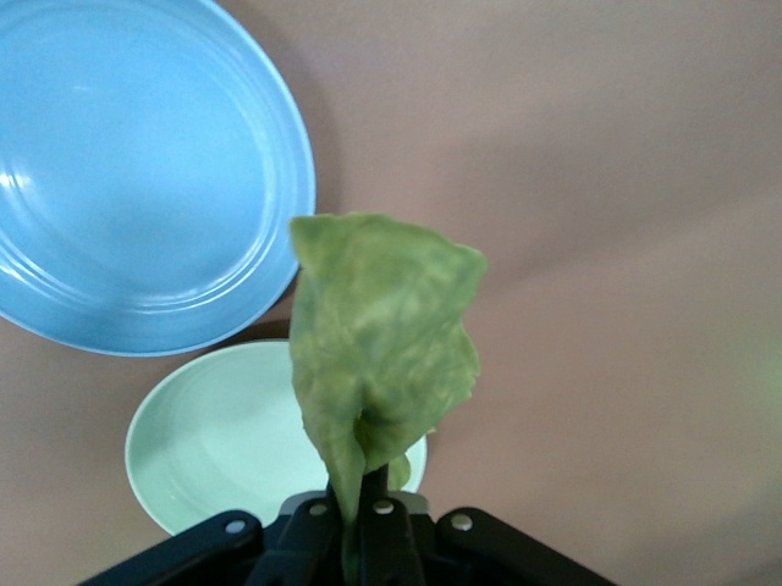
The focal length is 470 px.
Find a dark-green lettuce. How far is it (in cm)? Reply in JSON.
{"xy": [380, 343], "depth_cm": 11.7}
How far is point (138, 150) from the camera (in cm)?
24.2
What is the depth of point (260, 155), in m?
0.244
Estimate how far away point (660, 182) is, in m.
0.296
